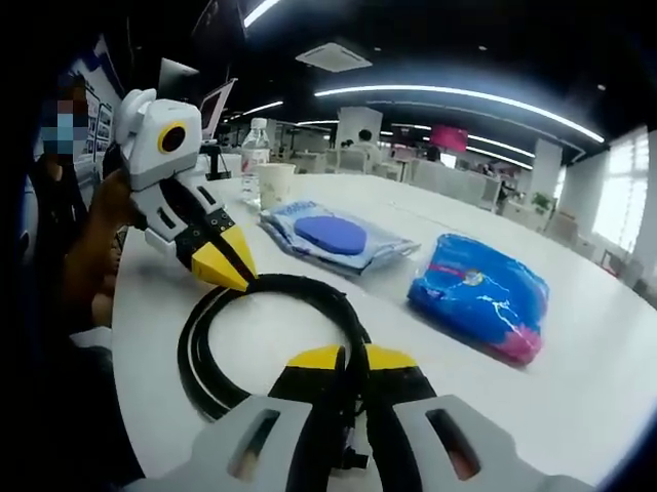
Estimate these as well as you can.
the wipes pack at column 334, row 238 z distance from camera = 27 centimeters.
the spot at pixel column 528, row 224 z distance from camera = 220 centimeters.
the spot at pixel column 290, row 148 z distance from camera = 474 centimeters.
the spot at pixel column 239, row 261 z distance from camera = 16 centimeters.
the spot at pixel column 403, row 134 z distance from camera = 342 centimeters.
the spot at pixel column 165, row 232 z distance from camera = 12 centimeters.
